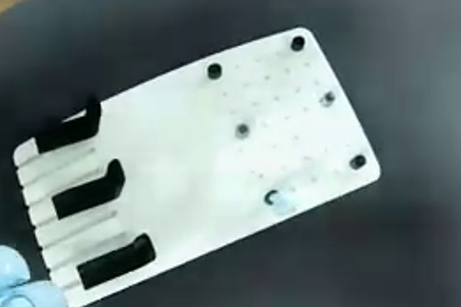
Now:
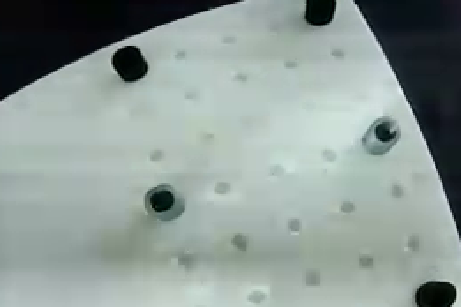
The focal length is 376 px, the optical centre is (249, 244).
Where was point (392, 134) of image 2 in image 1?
[332, 98]
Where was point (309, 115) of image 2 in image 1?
[297, 93]
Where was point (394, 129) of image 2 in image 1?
[333, 96]
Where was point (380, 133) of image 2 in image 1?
[327, 98]
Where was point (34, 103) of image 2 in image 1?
[160, 89]
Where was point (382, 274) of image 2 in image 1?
[335, 155]
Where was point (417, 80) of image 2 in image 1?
[344, 73]
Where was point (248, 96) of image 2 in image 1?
[270, 86]
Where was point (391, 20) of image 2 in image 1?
[331, 44]
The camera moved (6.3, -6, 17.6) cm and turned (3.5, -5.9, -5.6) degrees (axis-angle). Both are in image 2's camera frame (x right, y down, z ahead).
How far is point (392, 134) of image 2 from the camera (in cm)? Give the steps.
Same point in image 1: (332, 98)
Lens distortion: too large to triangulate
Depth by eye ≈ 12.1 cm
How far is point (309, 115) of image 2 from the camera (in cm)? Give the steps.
Same point in image 1: (297, 93)
Lens distortion: too large to triangulate
Depth by eye ≈ 13.2 cm
